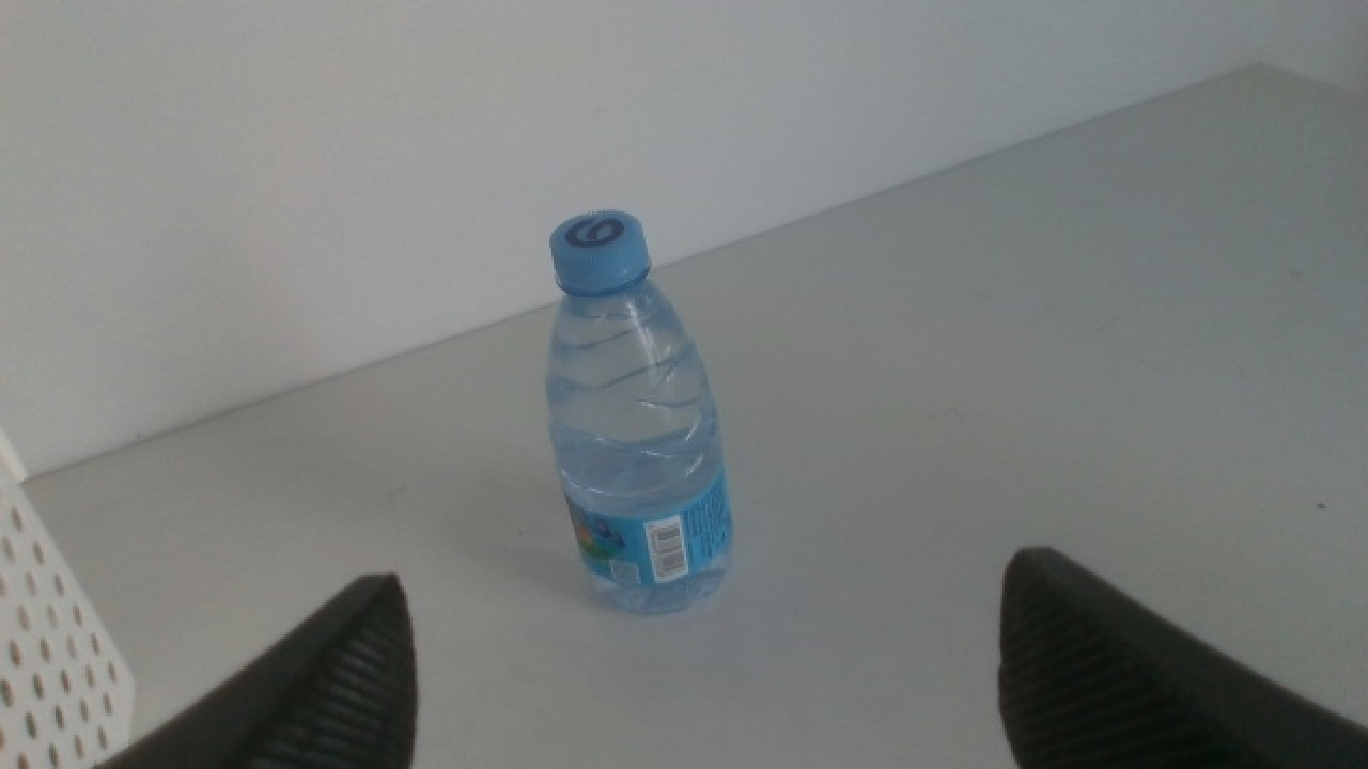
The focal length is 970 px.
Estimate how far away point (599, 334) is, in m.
0.332
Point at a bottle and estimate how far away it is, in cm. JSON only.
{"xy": [629, 398], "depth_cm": 33.8}
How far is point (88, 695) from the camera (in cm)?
35.5
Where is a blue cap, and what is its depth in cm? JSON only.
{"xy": [601, 257], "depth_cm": 31.7}
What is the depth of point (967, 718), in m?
0.345
